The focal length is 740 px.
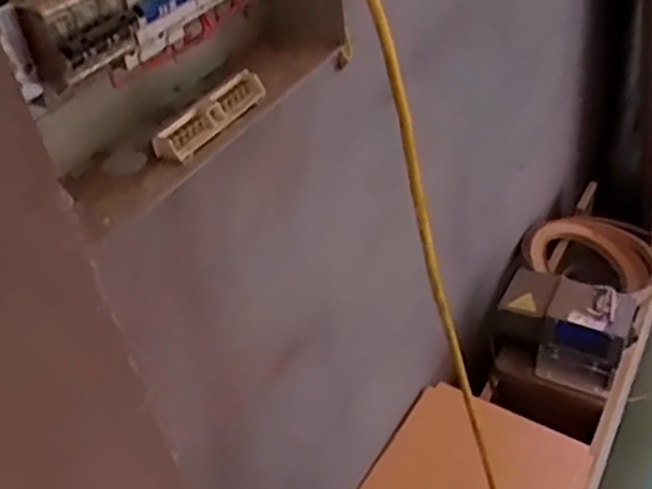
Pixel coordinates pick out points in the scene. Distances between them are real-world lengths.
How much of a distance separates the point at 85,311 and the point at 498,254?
1.727m

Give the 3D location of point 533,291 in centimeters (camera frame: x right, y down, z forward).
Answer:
(41.8, 9.4, 148.8)

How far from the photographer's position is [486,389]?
4.621 feet

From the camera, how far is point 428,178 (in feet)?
5.879

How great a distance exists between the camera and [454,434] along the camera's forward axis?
1206mm

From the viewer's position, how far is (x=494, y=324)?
1441 millimetres

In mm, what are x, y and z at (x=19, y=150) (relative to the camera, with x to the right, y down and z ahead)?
(-94, -29, 226)

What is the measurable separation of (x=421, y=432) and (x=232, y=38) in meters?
0.767

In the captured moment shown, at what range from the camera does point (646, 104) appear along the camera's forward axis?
7.934 ft

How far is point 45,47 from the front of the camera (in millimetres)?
385

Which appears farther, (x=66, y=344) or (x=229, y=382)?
(x=229, y=382)

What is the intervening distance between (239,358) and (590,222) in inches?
51.53

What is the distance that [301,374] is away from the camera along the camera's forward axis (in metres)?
1.262

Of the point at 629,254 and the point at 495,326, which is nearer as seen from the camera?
the point at 495,326

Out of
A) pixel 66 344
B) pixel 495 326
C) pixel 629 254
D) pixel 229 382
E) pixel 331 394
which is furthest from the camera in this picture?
pixel 629 254

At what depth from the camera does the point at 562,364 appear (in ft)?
4.571

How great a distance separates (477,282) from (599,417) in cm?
64.3

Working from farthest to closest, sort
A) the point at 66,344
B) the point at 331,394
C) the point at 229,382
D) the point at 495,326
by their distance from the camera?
the point at 495,326
the point at 331,394
the point at 229,382
the point at 66,344

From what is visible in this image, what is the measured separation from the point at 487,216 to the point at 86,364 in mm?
1686

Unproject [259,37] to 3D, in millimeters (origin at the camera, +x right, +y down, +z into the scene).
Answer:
(-57, -180, 643)

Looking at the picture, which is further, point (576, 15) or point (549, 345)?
point (576, 15)

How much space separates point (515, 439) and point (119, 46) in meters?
1.015

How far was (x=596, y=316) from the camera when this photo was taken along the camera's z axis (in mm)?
1360
